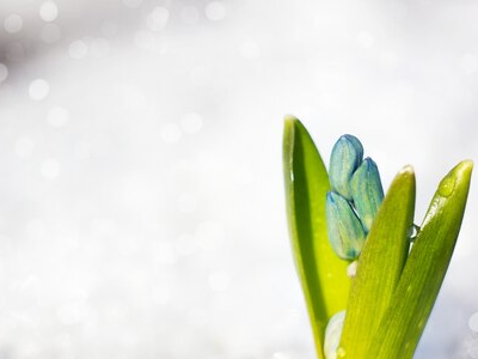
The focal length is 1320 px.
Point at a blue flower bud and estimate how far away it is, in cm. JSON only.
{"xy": [367, 192], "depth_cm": 26.3}
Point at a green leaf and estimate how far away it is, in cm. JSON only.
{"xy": [312, 241], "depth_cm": 28.6}
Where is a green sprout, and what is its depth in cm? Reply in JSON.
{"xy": [365, 279], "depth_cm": 26.3}
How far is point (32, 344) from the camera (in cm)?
35.3
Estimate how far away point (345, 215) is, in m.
0.262
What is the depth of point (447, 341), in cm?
34.8
